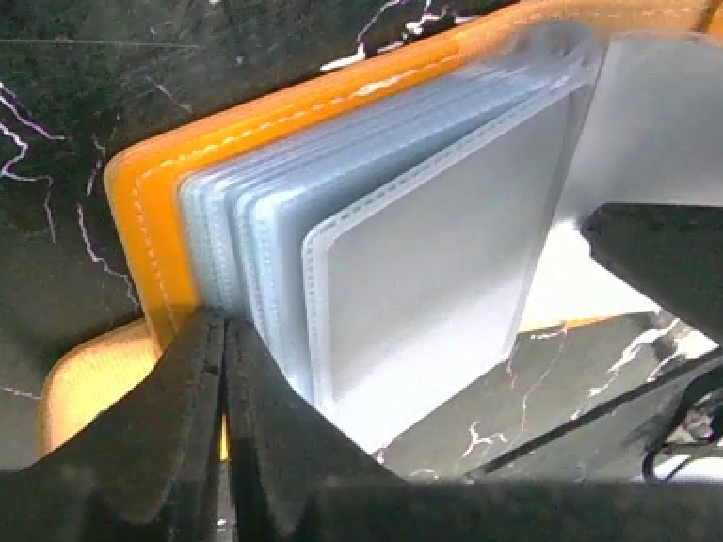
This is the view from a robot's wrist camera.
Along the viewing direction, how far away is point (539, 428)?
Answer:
Looks like 33.0 centimeters.
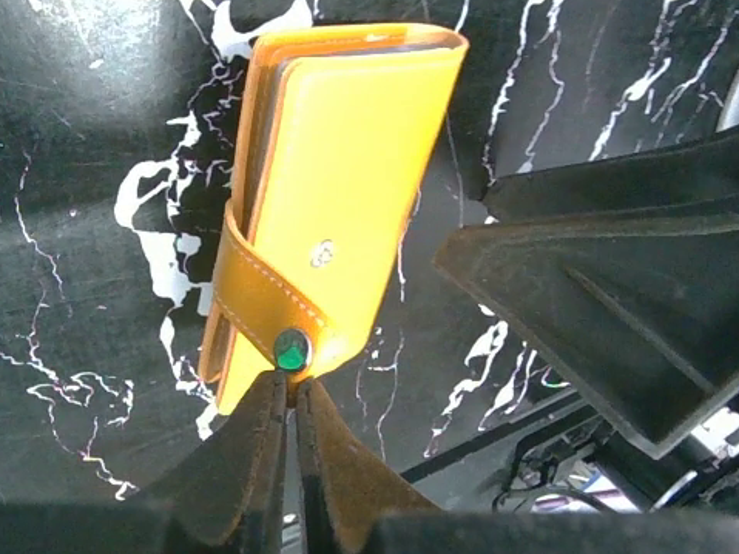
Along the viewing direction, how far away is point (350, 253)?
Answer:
Looks like 18.7 centimeters.
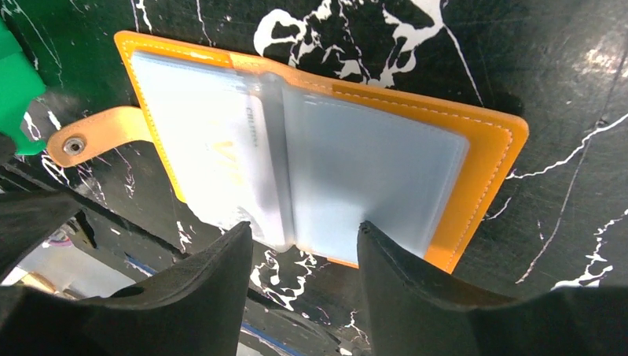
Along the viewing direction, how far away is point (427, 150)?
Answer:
Looks like 11.0 centimeters.
